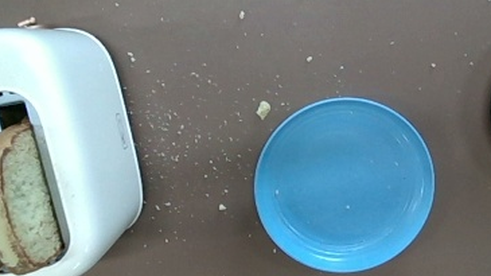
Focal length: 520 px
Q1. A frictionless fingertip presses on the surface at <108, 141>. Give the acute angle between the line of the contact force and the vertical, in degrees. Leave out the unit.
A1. 90

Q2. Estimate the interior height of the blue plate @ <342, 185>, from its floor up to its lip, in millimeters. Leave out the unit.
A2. 17

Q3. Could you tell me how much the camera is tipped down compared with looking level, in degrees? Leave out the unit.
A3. 80

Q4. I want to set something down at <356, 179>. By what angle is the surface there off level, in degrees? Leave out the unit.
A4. 1

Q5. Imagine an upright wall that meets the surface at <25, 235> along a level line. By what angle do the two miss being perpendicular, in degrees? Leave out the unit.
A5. 85

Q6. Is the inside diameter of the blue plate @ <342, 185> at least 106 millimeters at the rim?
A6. Yes.

